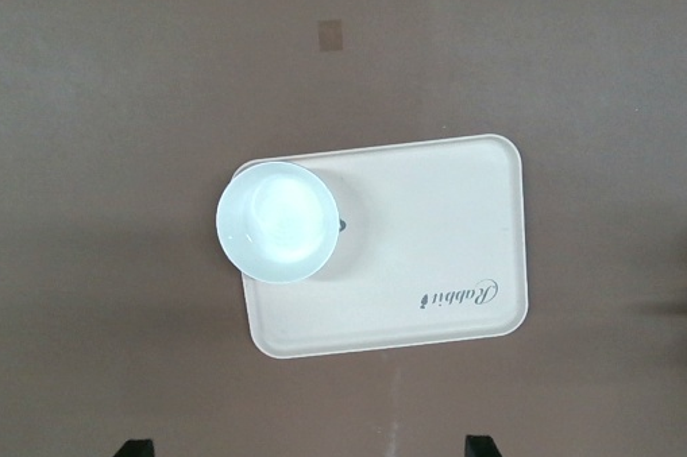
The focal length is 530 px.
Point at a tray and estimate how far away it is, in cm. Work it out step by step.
Position in the image: (437, 258)
Edge pixels: (373, 147), (396, 346)
Size in the image = √((396 − 373)² + (346 − 147)²) = 200 px
Actual size ≈ 22.0 cm
Depth = focal length × actual size / size in the image = 530 × 22.0 / 200 = 58.3 cm
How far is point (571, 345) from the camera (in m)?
0.587
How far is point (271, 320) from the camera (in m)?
0.579
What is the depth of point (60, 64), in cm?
52.9
